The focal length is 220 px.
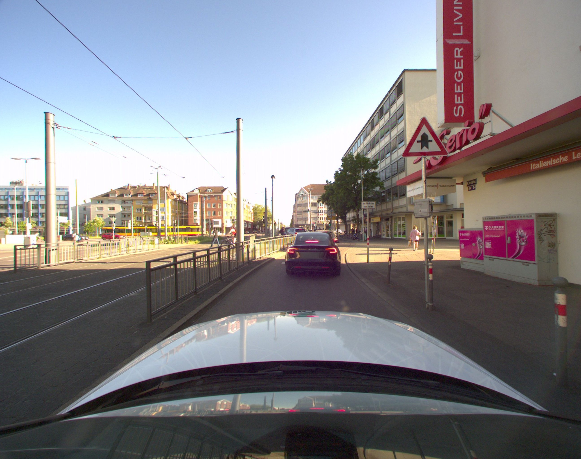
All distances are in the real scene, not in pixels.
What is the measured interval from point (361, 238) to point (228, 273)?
71.3 ft

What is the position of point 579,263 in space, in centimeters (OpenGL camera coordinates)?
(630, -77, -480)

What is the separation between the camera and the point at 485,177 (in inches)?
260

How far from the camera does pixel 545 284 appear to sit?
5198 millimetres

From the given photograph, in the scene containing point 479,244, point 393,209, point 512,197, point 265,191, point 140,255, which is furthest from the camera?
point 393,209

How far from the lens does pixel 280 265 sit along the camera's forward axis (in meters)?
9.07

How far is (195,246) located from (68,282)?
13.4 metres

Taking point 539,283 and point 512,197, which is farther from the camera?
point 512,197

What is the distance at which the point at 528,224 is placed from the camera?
534 centimetres

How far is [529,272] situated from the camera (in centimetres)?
534

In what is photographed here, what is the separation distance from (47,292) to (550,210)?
12278mm

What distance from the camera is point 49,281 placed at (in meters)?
6.44

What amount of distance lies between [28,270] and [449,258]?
680 inches

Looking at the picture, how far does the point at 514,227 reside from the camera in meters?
5.67

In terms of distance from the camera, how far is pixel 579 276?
4.80m

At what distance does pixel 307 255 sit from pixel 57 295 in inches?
242

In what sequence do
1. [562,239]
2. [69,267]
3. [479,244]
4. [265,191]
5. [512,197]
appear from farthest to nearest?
[265,191] > [69,267] > [479,244] > [512,197] > [562,239]

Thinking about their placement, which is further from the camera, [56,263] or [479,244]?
[56,263]

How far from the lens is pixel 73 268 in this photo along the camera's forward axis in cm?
865

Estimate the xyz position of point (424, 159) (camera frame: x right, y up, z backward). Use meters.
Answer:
(2.44, 1.27, -4.08)

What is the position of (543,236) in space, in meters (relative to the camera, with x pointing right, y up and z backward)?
(5.99, -0.18, -5.23)

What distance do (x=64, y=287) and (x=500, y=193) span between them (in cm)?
1242

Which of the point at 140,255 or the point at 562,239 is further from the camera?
the point at 140,255
